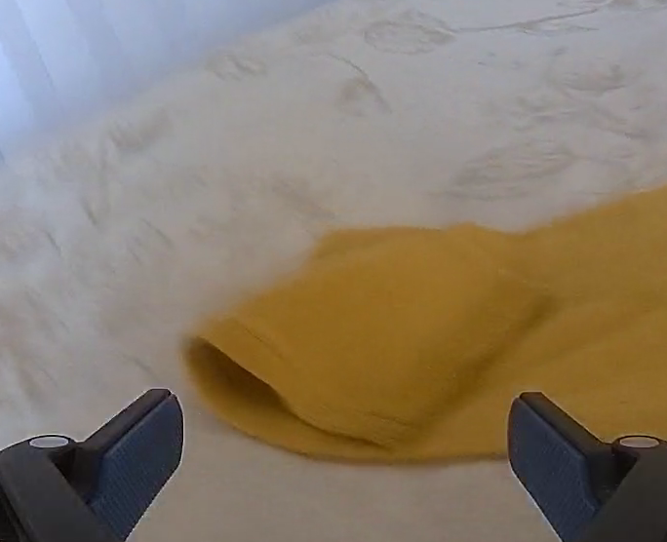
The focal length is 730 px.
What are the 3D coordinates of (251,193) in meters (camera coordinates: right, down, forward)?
(-0.039, -0.036, 0.334)

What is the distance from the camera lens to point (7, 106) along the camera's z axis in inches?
40.58

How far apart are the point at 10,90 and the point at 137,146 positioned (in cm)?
78.2

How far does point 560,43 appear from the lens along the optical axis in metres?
0.389

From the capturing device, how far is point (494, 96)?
0.358 m

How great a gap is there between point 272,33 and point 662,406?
1.246 ft

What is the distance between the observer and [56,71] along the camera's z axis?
1.047 metres

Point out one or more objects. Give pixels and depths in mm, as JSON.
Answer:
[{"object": "bed", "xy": [453, 47], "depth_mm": 413}]

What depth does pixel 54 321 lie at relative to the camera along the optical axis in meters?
0.293

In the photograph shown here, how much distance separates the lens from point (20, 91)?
103.2 cm

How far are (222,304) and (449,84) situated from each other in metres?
0.189

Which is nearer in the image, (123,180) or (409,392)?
(409,392)

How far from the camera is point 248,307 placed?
22.4cm

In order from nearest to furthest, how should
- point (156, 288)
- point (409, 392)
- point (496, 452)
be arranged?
point (496, 452) < point (409, 392) < point (156, 288)

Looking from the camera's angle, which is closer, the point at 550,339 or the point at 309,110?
the point at 550,339

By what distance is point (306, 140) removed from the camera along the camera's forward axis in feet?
1.183

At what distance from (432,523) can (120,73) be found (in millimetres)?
1063

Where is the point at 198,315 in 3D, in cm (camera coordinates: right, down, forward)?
(-5.1, 1.7, 26.9)
